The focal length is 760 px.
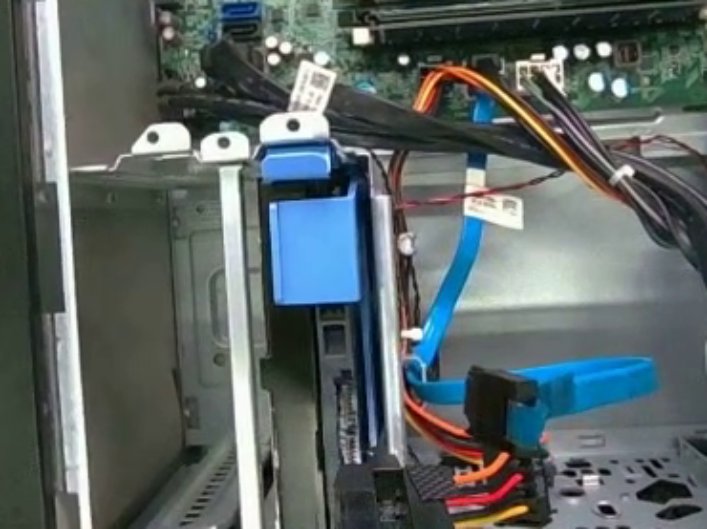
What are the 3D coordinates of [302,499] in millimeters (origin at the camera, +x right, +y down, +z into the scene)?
(-13, 60, 200)

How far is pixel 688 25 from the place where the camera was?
313mm

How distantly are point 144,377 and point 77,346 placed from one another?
0.111 metres

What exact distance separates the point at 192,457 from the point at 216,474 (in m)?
0.056

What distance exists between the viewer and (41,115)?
0.181 meters

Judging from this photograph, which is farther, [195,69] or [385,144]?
[195,69]

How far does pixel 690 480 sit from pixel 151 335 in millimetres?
221

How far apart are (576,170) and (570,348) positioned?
10.5 cm

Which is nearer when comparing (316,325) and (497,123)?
(316,325)

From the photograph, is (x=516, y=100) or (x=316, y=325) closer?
(x=316, y=325)

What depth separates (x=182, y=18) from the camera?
325 mm

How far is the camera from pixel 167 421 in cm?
31.7

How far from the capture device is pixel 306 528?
0.655 feet

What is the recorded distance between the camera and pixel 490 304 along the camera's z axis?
0.345 meters

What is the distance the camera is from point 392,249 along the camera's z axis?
202 millimetres

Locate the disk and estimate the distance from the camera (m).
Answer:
[314,245], 0.189 m

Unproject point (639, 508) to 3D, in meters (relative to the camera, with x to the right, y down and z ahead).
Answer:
(0.104, 0.089, 0.283)

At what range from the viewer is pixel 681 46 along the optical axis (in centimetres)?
31.4
